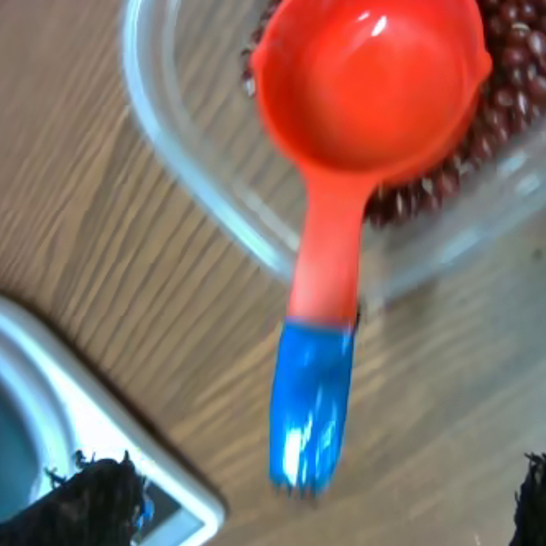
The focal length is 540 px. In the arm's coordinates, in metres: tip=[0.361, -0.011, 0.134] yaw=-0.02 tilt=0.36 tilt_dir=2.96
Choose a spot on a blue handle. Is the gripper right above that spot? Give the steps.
Blue handle: pixel (314, 356)
Where the gripper would land: (454, 263)
Gap right in the image ≈ -0.026 m
Gap up in the image ≈ -0.005 m
Image right, in the arm's axes = (cos(yaw), sin(yaw)) = (cos(-0.02), sin(-0.02)) = (1.000, -0.020)
Image up, in the arm's axes = (-sin(yaw), cos(yaw)) = (0.020, 1.000)
Move = gap right × image right + gap up × image up = -0.026 × (1.000, -0.020) + (-0.005) × (0.020, 1.000) = (-0.026, -0.004) m
Target = tip + move = (0.361, -0.011) + (-0.026, -0.004) = (0.335, -0.015) m
Length of the move = √((-0.026)² + (-0.004)²) = 0.026 m
Lined up (within 0.02 m)? 0.026 ≥ 0.02, so no
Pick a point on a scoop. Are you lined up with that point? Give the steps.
Scoop: pixel (374, 66)
Where the gripper would land: (454, 263)
Gap right in the image ≈ -0.024 m
Gap up in the image ≈ 0.073 m
Image right, in the arm's axes = (cos(yaw), sin(yaw)) = (cos(-0.02), sin(-0.02)) = (1.000, -0.020)
Image up, in the arm's axes = (-sin(yaw), cos(yaw)) = (0.020, 1.000)
Move = gap right × image right + gap up × image up = -0.024 × (1.000, -0.020) + 0.073 × (0.020, 1.000) = (-0.023, 0.073) m
Target = tip + move = (0.361, -0.011) + (-0.023, 0.073) = (0.338, 0.062) m
Length of the move = √((-0.023)² + 0.073²) = 0.077 m
Lined up (within 0.02 m)? 0.077 ≥ 0.02, so no
